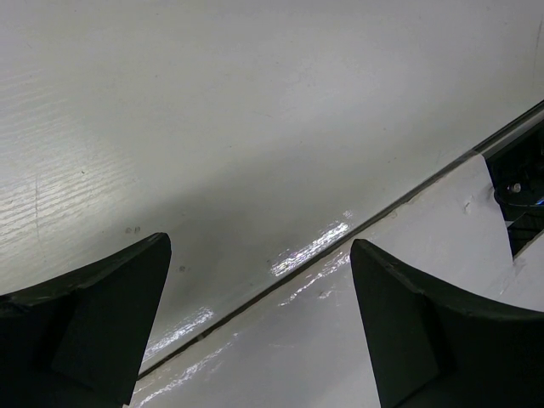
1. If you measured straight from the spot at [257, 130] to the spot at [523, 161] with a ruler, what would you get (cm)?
Roughly 29.3 centimetres.
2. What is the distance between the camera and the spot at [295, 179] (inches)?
Roughly 10.0 inches.
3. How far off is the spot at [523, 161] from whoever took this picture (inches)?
Roughly 13.6 inches.
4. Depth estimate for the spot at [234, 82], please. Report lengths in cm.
Roughly 23.5 centimetres.
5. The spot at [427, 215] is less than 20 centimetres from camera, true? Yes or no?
No.
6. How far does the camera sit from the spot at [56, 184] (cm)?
Roughly 19.2 centimetres.
